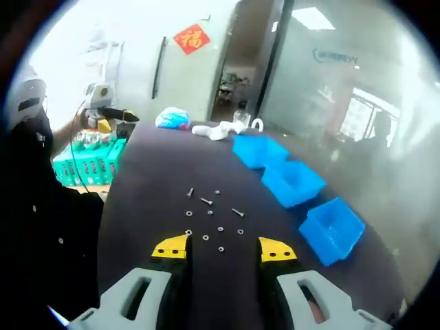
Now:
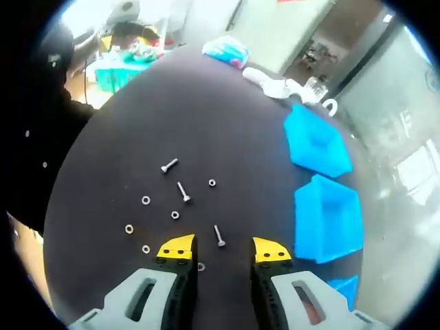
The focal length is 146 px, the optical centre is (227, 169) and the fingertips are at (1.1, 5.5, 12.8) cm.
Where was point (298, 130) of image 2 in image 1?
[244, 150]
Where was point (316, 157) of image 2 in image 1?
[261, 157]
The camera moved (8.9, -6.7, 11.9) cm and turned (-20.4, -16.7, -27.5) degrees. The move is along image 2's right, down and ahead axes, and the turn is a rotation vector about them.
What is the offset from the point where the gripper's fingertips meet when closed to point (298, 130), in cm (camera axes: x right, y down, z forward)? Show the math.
In image 1: (244, 150)
Lens distortion: too large to triangulate
Estimated depth ≈ 24.0 cm
Right of the camera ≈ 13.1 cm
Down from the camera ≈ -7.1 cm
Offset = (right, down, depth) − fingertips = (13.1, -7.1, 24.0) − (1.1, 5.5, 12.8) = (12.0, -12.6, 11.2) cm
Is that point where the fingertips would close? no
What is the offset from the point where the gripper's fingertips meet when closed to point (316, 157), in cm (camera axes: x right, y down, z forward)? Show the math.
In image 1: (261, 157)
Lens distortion: too large to triangulate
Estimated depth ≈ 22.3 cm
Right of the camera ≈ 15.7 cm
Down from the camera ≈ -2.2 cm
Offset = (right, down, depth) − fingertips = (15.7, -2.2, 22.3) − (1.1, 5.5, 12.8) = (14.6, -7.7, 9.5) cm
Is that point where the fingertips would close? no
